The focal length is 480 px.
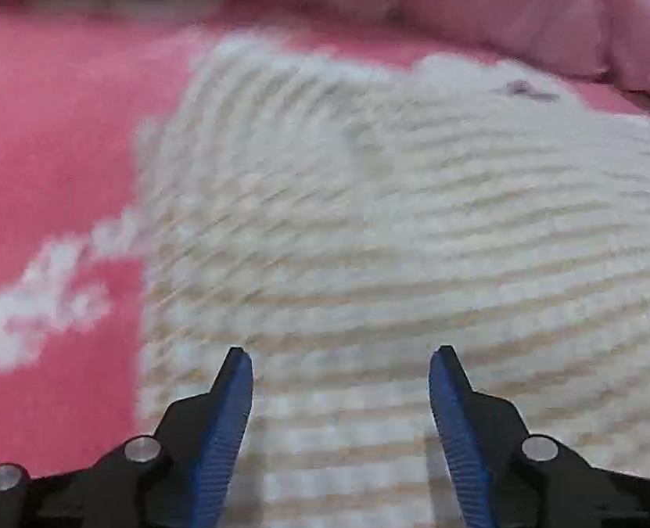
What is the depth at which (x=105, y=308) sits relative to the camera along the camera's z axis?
0.176 metres

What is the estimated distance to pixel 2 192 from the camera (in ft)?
0.644

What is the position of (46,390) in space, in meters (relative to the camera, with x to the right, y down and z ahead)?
(-0.101, 0.046, 0.149)

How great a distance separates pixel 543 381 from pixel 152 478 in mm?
144

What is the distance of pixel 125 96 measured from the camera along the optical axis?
0.264m

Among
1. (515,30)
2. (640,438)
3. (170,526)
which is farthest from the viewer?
(515,30)

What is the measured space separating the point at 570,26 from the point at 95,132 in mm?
467

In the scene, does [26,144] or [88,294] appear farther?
[26,144]

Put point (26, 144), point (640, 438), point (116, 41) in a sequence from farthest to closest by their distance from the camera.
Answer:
point (116, 41)
point (26, 144)
point (640, 438)

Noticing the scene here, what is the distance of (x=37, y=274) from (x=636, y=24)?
0.598m

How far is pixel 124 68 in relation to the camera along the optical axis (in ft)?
0.948

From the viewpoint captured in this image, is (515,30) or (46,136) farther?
(515,30)

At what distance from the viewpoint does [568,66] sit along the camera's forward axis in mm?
458

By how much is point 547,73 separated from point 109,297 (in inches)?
18.90

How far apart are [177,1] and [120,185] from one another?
0.251 metres

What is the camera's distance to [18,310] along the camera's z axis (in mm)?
164

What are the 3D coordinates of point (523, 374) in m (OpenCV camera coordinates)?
(0.073, 0.041, 0.165)

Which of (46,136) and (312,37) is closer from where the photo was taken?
(46,136)

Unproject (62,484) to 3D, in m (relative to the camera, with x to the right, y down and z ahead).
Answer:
(-0.047, 0.040, 0.071)

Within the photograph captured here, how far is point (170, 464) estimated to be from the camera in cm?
7.6

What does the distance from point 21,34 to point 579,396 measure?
0.440 meters

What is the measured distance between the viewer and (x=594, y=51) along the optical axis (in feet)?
1.470

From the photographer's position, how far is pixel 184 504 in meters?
0.069
